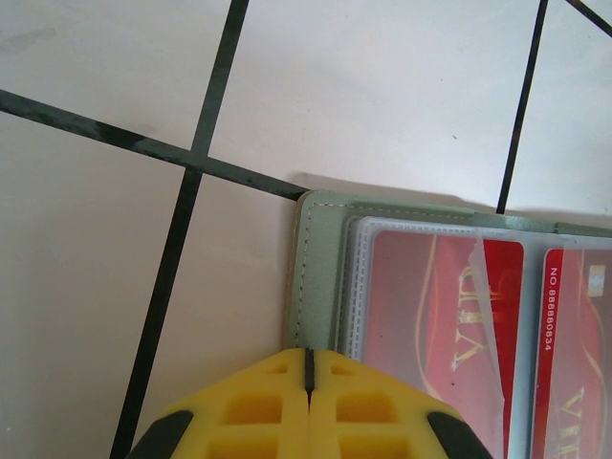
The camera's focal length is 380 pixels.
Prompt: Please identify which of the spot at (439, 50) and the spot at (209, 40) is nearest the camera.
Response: The spot at (209, 40)

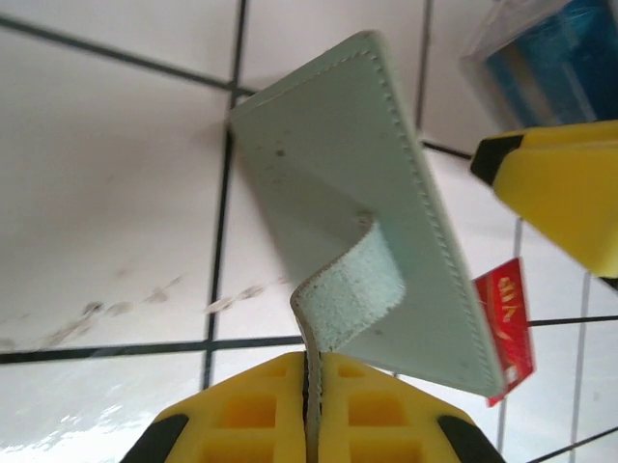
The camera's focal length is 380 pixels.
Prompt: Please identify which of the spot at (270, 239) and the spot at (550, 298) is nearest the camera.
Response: The spot at (270, 239)

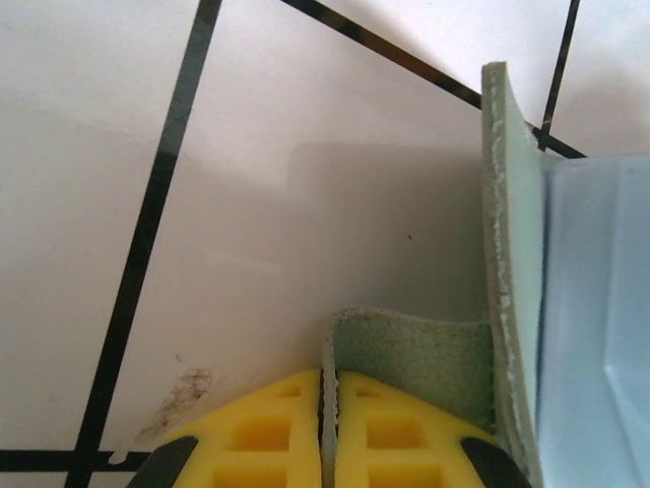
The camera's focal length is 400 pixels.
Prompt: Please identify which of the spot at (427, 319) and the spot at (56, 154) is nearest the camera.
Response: The spot at (56, 154)

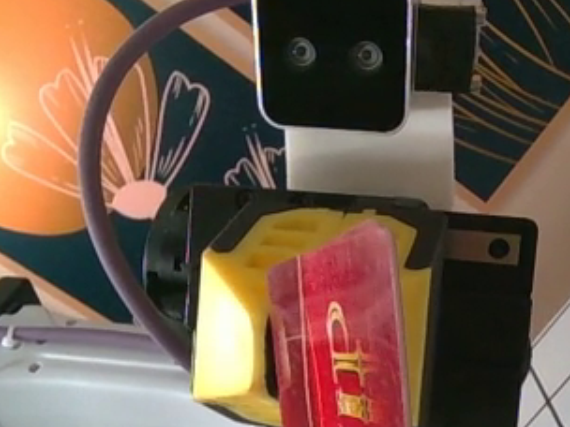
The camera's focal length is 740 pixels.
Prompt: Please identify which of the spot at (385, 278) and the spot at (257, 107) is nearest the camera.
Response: The spot at (385, 278)

